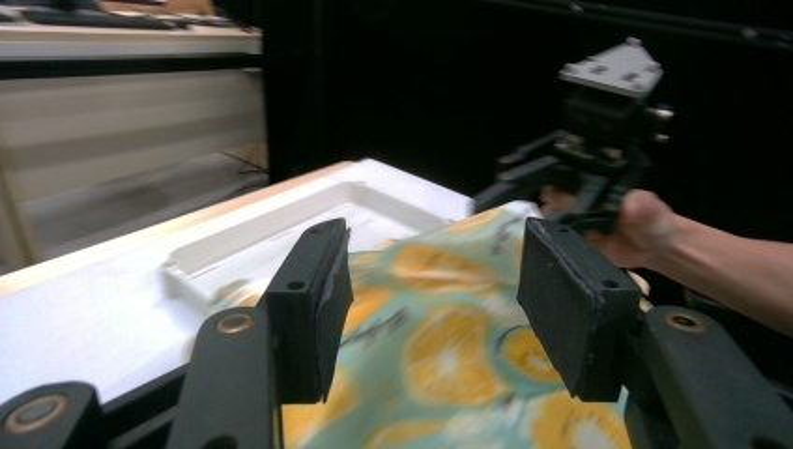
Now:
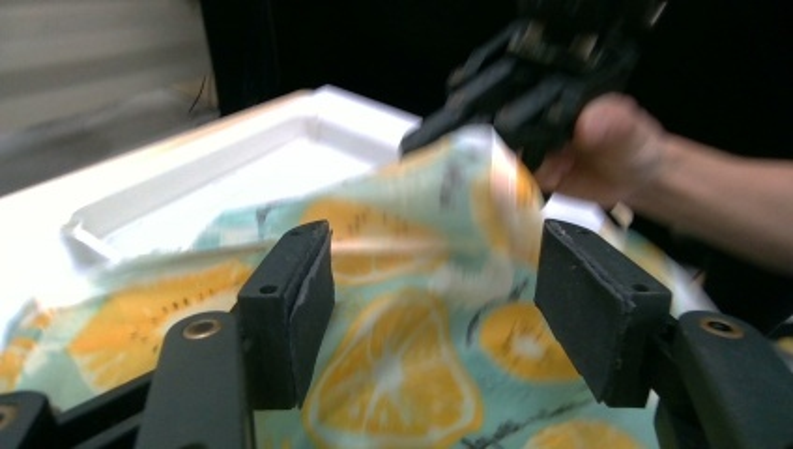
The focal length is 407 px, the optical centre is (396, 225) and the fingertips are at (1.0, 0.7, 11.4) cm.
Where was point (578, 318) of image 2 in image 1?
[555, 315]
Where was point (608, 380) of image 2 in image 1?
[581, 375]
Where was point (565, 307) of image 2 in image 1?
[544, 304]
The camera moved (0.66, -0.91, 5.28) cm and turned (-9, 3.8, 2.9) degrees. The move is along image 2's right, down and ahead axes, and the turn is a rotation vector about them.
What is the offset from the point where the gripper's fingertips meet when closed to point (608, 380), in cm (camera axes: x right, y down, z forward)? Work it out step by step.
Same point in image 1: (581, 375)
Lens distortion: small
Corrected for the turn = (581, 375) rotated by (9, -3.8, -2.9) degrees = (548, 295)
Shift in y = 295 - 380 = -85 px
Pixels from centre = 295 - 225 = 70 px
Depth = (focal length * move down - pixels from centre * move ahead) / shift = (407 * (-0.91) - 70 * 5.28) / (-85) = (-370.37 - 369.6) / (-85) = -739.97 / (-85) = 8.7 cm
Right of the camera = (x - centre x) * depth / focal length = (608 - 396) * 8.7 / 407 = 4.5 cm
Down from the camera = (y - centre y) * depth / focal length = (380 - 225) * 8.7 / 407 = 3.3 cm
From the fingertips = (right, down, depth) - fingertips = (4.5, 3.3, 8.7) - (1.0, 0.7, 11.4) = (3.5, 2.6, -2.7) cm
If I closed now, would that point be between the fingertips? maybe
